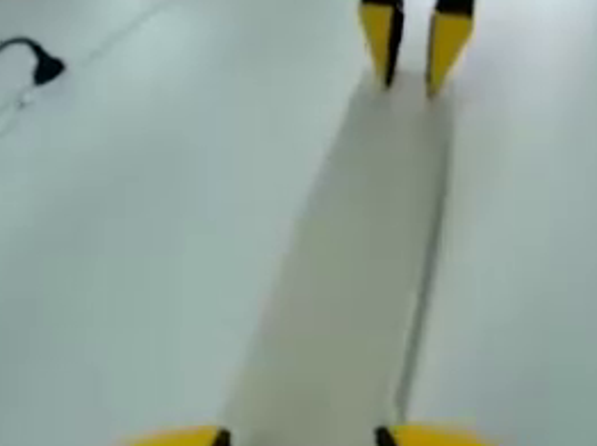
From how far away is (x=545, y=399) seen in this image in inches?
6.56

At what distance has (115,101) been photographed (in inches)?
14.15

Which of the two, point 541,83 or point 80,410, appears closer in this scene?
point 80,410

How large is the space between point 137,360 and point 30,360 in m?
0.063

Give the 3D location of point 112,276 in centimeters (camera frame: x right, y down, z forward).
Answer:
(-9.8, 2.8, 23.8)

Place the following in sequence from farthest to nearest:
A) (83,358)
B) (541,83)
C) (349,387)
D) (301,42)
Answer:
(301,42), (541,83), (83,358), (349,387)

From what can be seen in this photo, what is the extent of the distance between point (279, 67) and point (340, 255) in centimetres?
20.1

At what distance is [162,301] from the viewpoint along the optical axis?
224 millimetres

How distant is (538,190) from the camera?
0.242 metres

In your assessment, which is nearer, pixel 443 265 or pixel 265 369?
pixel 265 369

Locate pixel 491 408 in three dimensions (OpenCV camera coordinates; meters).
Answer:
(0.076, 0.074, 0.169)

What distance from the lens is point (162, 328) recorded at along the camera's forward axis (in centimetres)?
21.4

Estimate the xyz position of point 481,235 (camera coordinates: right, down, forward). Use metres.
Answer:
(0.092, 0.006, 0.227)

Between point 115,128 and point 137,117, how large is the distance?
19mm

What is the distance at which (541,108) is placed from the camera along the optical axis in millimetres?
291

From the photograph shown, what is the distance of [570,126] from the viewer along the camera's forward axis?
27.6cm

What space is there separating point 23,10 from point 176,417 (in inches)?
29.03

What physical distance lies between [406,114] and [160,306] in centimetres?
17.6

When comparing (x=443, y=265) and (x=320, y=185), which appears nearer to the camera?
(x=443, y=265)

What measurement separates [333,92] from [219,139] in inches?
3.42

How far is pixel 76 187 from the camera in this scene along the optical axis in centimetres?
29.2

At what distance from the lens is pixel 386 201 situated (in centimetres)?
23.5

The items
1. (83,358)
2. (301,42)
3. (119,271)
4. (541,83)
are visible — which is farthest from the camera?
(301,42)
